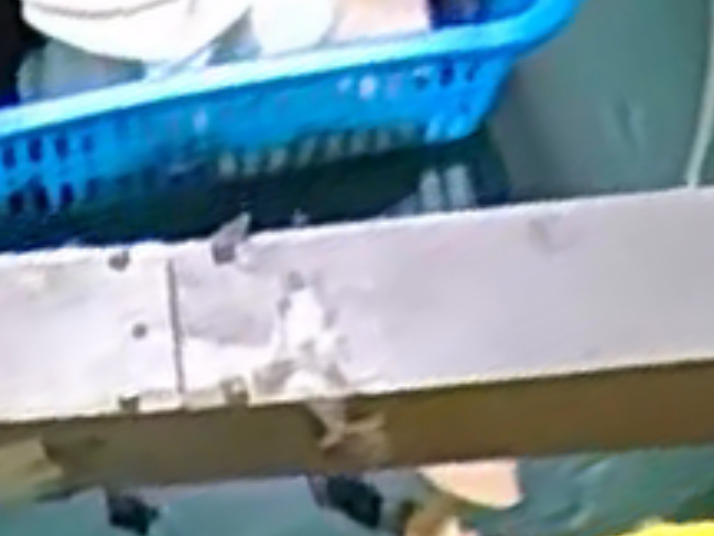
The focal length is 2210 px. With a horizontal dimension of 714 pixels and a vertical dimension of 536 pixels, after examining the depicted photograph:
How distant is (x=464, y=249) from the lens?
1.22m

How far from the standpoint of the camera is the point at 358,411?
1181 mm

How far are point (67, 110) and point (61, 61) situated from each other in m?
0.07

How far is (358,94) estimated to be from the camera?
1425 millimetres

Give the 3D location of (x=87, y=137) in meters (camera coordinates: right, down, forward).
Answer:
(-0.169, -0.082, 1.385)

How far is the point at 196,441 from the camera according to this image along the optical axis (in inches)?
46.85

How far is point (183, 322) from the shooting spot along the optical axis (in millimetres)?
1172

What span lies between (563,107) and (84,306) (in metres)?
0.64

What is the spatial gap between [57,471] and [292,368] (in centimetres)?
14.6

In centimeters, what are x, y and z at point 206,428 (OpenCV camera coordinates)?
(-8.0, 8.5, 118.1)

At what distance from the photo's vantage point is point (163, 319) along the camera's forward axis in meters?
1.17

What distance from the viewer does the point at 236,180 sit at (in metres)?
1.49

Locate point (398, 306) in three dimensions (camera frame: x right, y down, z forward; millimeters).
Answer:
(21, 20, 1201)

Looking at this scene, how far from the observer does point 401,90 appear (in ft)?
4.72

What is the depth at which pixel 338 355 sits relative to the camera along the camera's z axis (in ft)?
3.86
